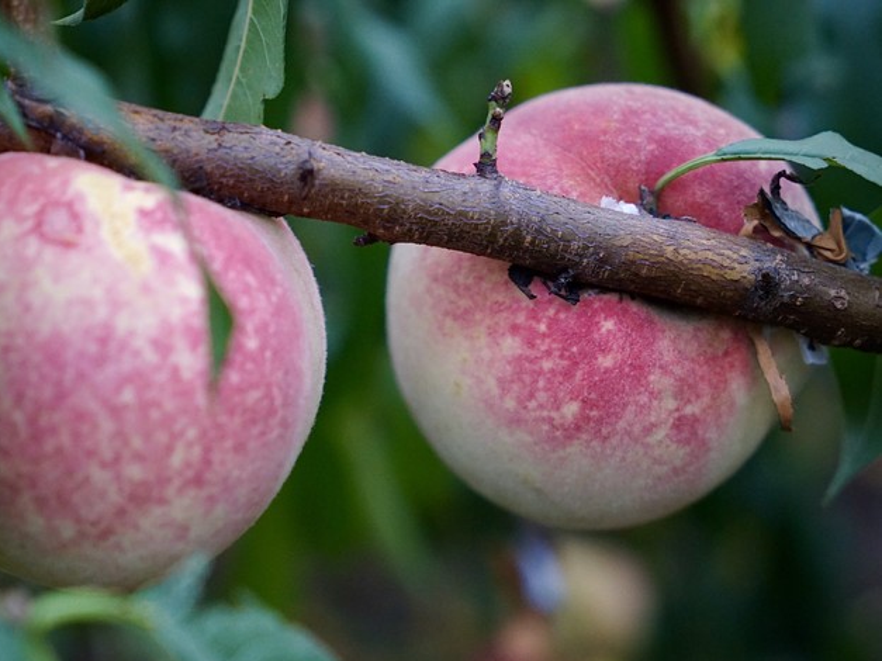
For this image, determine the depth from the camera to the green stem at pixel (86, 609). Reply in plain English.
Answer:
Roughly 33.8 cm.
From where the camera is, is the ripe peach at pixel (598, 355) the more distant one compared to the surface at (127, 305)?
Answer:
Yes
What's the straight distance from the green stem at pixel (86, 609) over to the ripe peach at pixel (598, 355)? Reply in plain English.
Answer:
I get 9.8 cm.
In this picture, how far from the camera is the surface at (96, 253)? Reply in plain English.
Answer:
I'd say 27.9 cm.
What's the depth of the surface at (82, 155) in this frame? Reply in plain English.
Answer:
Its depth is about 29.6 cm.
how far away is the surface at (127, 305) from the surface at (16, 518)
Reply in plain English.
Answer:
I get 3.5 cm.
